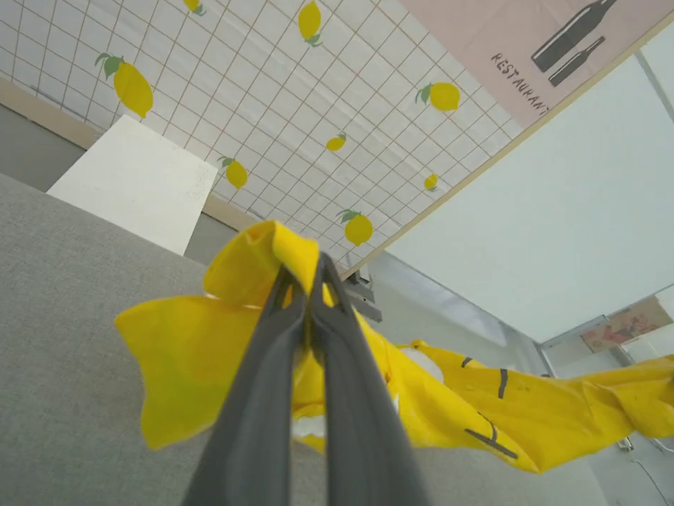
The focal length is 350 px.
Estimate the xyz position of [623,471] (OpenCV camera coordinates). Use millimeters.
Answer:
(1361, 1038, 1733)

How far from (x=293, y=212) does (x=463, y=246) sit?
2.197 feet

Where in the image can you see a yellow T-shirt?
(479, 411)

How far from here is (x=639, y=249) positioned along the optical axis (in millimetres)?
1287

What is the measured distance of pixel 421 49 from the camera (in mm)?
606

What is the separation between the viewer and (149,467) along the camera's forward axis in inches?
7.23

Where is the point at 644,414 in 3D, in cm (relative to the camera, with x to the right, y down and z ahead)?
(25.0, 13.2, 30.0)

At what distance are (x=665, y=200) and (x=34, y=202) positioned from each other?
1.54m

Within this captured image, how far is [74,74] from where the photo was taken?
1.897ft

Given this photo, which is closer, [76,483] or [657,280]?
[76,483]

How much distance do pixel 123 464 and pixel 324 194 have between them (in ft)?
2.28

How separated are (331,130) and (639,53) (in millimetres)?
741

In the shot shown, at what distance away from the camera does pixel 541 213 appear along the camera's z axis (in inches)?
45.04

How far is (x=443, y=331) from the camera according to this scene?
135.0 cm

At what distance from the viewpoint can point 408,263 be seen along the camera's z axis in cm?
129.4

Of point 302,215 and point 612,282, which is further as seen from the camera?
point 612,282

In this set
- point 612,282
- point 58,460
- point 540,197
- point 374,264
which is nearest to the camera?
point 58,460

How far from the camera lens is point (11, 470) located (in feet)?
0.47
